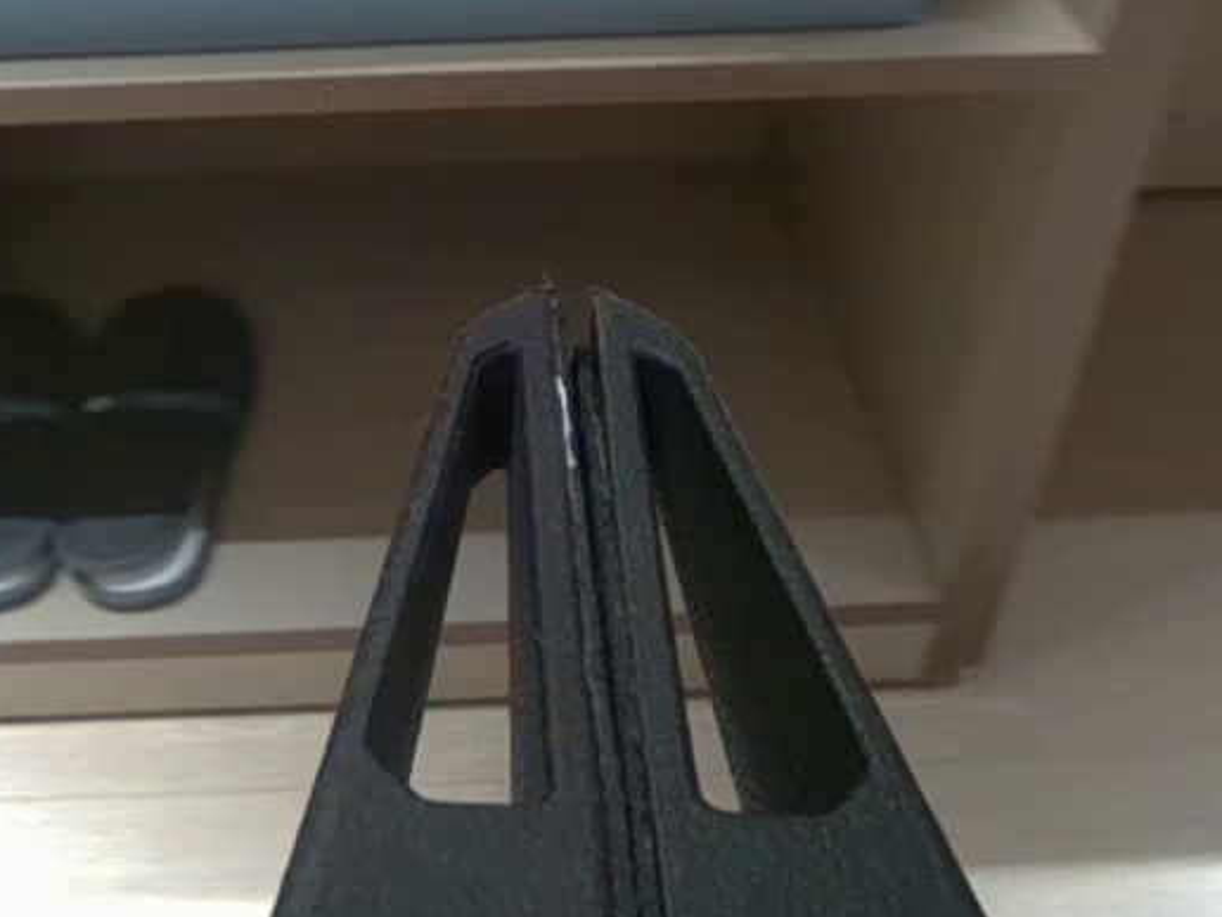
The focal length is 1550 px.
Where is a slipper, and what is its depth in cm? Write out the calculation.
Location: (171, 373)
Edges: (82, 430), (229, 467)
Size in pixels = sqrt((229 - 82)^2 + (467 - 430)^2) = 152 px
Actual size ≈ 9.5 cm
Depth = focal length * actual size / size in pixels = 1550 * 9.5 / 152 = 96.9 cm
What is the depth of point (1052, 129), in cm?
72.3
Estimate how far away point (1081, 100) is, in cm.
69.4
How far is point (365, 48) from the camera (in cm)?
68.1
